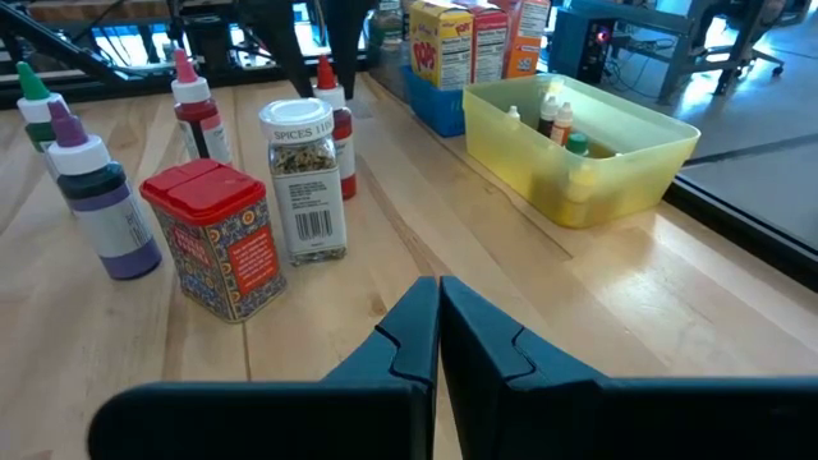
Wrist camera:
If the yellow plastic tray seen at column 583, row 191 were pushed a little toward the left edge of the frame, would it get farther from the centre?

no

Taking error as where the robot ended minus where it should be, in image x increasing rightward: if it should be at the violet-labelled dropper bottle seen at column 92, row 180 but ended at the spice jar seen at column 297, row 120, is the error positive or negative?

positive

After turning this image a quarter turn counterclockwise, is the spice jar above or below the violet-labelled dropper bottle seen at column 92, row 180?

above

